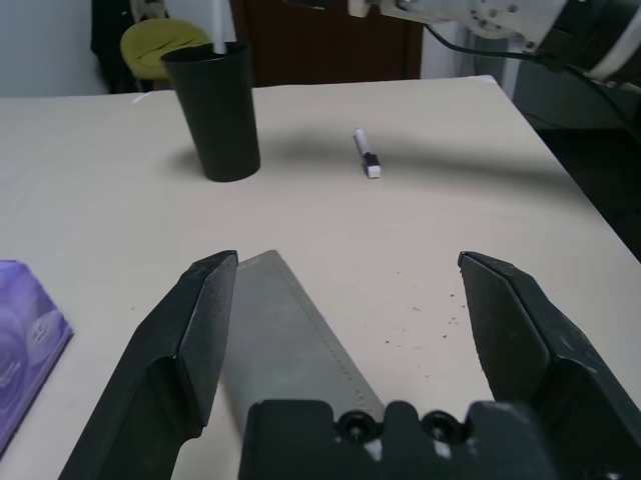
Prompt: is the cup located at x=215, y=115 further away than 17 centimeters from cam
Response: yep

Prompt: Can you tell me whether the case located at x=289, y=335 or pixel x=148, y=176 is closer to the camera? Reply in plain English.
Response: Checking the case located at x=289, y=335 against pixel x=148, y=176, the one with less depth is the case located at x=289, y=335.

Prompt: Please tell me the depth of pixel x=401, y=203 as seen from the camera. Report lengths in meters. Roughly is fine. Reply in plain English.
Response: From the viewpoint of this photo, pixel x=401, y=203 is 0.34 meters away.

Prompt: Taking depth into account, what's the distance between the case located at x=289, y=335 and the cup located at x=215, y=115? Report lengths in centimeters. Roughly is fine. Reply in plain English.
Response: Straight-line distance, the case located at x=289, y=335 to the cup located at x=215, y=115: 24 centimeters.

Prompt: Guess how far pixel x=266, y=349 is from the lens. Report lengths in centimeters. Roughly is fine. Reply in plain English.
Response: Pixel x=266, y=349 is at a depth of 19 centimeters.

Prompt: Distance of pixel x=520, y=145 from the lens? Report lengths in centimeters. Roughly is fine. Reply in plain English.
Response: The camera sees pixel x=520, y=145 at a depth of 42 centimeters.

